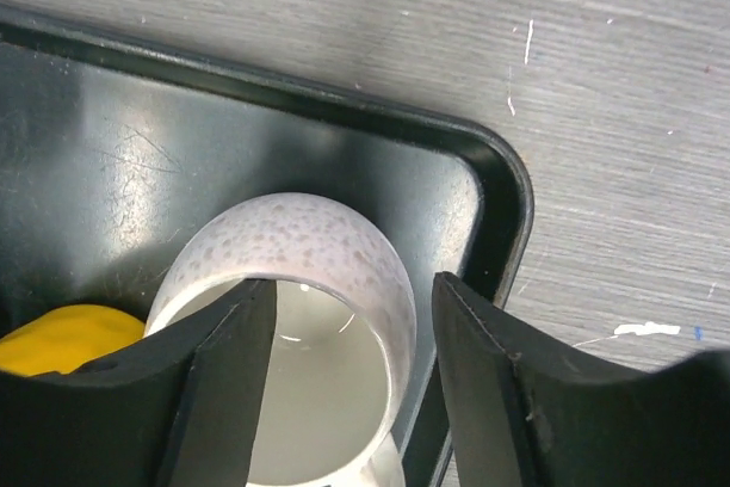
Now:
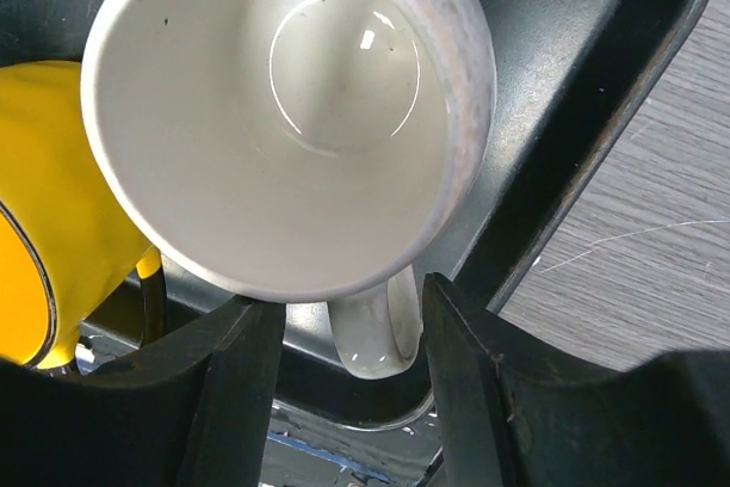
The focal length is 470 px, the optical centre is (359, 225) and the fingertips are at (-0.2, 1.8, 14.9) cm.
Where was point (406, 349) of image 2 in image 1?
out of view
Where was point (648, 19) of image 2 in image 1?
[502, 227]
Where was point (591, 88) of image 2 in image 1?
[479, 271]
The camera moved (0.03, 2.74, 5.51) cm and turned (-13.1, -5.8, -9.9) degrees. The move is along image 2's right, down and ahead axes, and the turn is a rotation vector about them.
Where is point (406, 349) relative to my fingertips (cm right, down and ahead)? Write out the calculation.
In image 1: out of view, so can't triangulate
Depth ~ 13.3 cm
Right of the camera = (x - centre x) * depth / focal length = (406 - 359) * 13.3 / 470 = 1.3 cm
Down from the camera = (y - centre y) * depth / focal length = (349 - 225) * 13.3 / 470 = 3.5 cm
From the fingertips = (right, down, depth) - fingertips = (1.3, 3.5, 13.3) - (-0.2, 1.8, 14.9) = (1.5, 1.7, -1.6) cm
If I closed now, would that point be between the fingertips? yes
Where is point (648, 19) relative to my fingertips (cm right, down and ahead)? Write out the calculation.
In image 1: (502, 227)
Lens distortion: small
With the camera's turn undone = (502, 227) rotated by (13.1, 5.8, 9.9) degrees = (566, 147)
Shift in y = 147 - 19 = 128 px
Pixels from centre = 147 - 225 = -78 px
Depth = (focal length * move down - pixels from centre * move ahead) / shift = (470 * 2.74 - (-78) * 5.51) / 128 = (1287.8 - (-429.78)) / 128 = 1717.58 / 128 = 13.4 cm
Right of the camera = (x - centre x) * depth / focal length = (648 - 359) * 13.4 / 470 = 8.2 cm
Down from the camera = (y - centre y) * depth / focal length = (19 - 225) * 13.4 / 470 = -5.9 cm
From the fingertips = (right, down, depth) - fingertips = (8.2, -5.9, 13.4) - (-0.2, 1.8, 14.9) = (8.4, -7.7, -1.5) cm
If I closed now, would that point be between the fingertips? no
